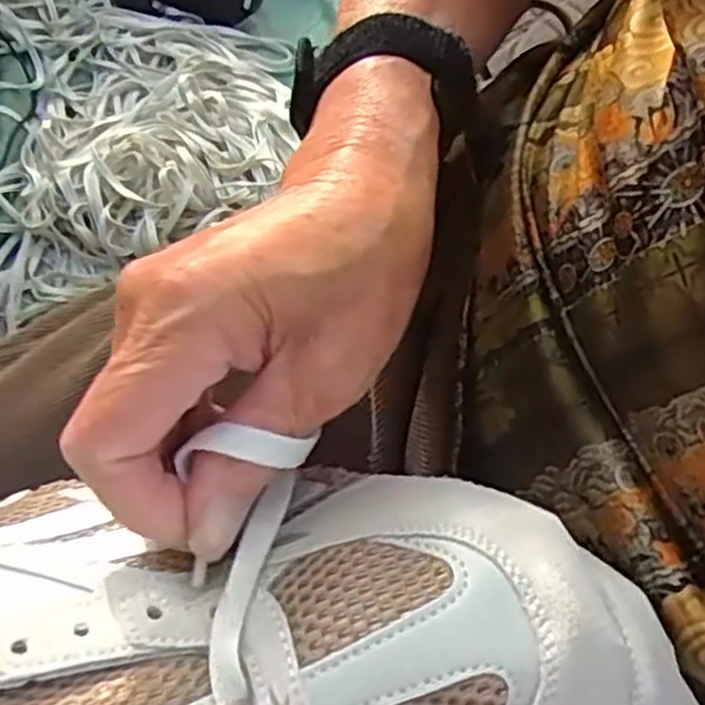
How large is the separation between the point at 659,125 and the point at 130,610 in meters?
0.19

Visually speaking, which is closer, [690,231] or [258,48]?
[690,231]

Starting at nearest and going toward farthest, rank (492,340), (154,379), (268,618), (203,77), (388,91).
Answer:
(154,379) < (268,618) < (388,91) < (492,340) < (203,77)

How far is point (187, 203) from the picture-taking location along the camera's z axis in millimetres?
701

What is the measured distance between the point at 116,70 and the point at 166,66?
5.2cm

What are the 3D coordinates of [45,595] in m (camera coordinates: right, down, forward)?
(-0.078, 0.061, 0.209)

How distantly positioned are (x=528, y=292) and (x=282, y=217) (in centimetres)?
10.6

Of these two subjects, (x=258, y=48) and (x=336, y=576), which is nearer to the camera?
(x=336, y=576)

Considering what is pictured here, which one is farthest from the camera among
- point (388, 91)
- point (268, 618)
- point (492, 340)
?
point (492, 340)

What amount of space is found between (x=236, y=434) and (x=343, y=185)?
7.5 centimetres

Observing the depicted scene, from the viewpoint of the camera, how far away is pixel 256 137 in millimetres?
729

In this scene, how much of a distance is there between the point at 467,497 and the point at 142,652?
0.310ft

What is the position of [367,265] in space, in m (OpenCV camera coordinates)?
(0.004, -0.023, 0.210)

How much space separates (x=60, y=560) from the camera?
0.736 ft

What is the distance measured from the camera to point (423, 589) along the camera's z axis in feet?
0.68

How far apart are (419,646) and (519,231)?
0.485ft

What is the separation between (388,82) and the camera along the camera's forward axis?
24.5cm

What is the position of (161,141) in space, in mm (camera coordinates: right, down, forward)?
(-175, -194, 704)

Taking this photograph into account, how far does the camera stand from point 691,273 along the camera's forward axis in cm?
21.6

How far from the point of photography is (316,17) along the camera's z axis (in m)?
0.85

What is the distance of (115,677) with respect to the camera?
195 millimetres

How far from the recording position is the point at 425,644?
0.20 metres

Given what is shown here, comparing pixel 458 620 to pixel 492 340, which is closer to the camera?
pixel 458 620
